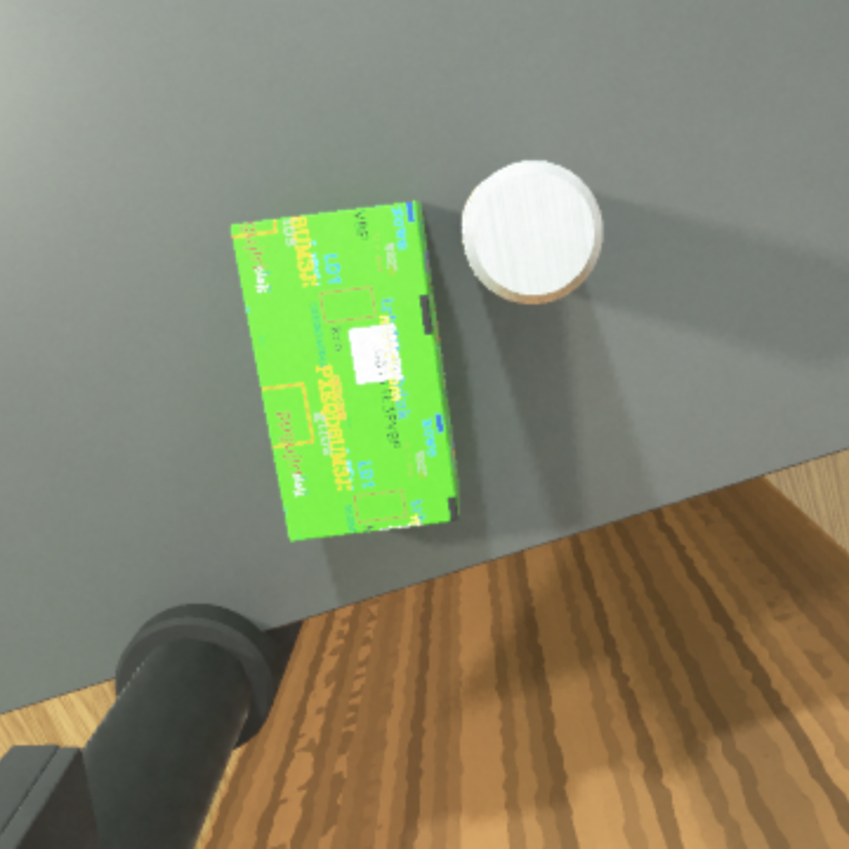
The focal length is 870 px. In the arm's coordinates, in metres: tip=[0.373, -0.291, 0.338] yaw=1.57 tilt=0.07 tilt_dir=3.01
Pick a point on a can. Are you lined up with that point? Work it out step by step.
Can: at (531, 232)
Going straight down, the gripper lands at: (463, 311)
Error right in the image: about 0.026 m
Error up in the image: about 0.046 m
Image right, in the arm's axes = (cos(yaw), sin(yaw)) = (cos(1.57), sin(1.57)) = (0.001, 1.000)
Image up, in the arm's axes = (-sin(yaw), cos(yaw)) = (-1.000, 0.001)
Move = error right * image right + error up * image up = 0.026 * (0.001, 1.000) + 0.046 * (-1.000, 0.001) = (-0.046, 0.026) m
Goal = tip + move = (0.373, -0.291) + (-0.046, 0.026) = (0.327, -0.265) m
Distance to move = sqrt((-0.046)^2 + 0.026^2) = 0.053 m
Lined up (within 0.02 m)? 0.053 >= 0.02, so no
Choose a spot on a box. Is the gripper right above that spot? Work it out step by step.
Box: at (350, 369)
Going straight down, the gripper lands at: (463, 311)
Error right in the image: about -0.054 m
Error up in the image: about -0.018 m
Image right, in the arm's axes = (cos(yaw), sin(yaw)) = (cos(1.57), sin(1.57)) = (0.001, 1.000)
Image up, in the arm's axes = (-sin(yaw), cos(yaw)) = (-1.000, 0.001)
Move = error right * image right + error up * image up = -0.054 * (0.001, 1.000) + (-0.018) * (-1.000, 0.001) = (0.018, -0.054) m
Goal = tip + move = (0.373, -0.291) + (0.018, -0.054) = (0.391, -0.345) m
Distance to move = sqrt(0.018^2 + (-0.054)^2) = 0.057 m
Lined up (within 0.02 m)? 0.057 >= 0.02, so no
